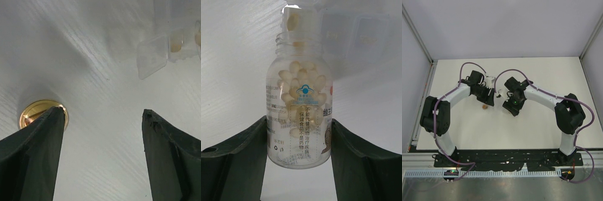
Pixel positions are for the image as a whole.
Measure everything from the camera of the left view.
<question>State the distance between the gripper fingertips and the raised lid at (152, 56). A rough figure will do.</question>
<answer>The straight-line distance between the gripper tips and the raised lid at (152, 56) is 9cm.</answer>
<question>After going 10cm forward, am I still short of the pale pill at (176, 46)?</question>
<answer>no</answer>
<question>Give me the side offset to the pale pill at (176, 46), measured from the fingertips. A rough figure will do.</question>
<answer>The horizontal offset in the image from the tool tip to the pale pill at (176, 46) is 6cm to the right.</answer>
